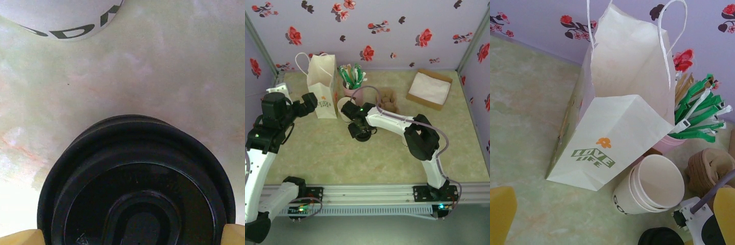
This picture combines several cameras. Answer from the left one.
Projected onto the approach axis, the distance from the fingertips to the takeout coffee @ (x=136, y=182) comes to 0.7 centimeters.
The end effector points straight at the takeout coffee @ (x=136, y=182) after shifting 0.1 centimeters to the right and 2.2 centimeters up.
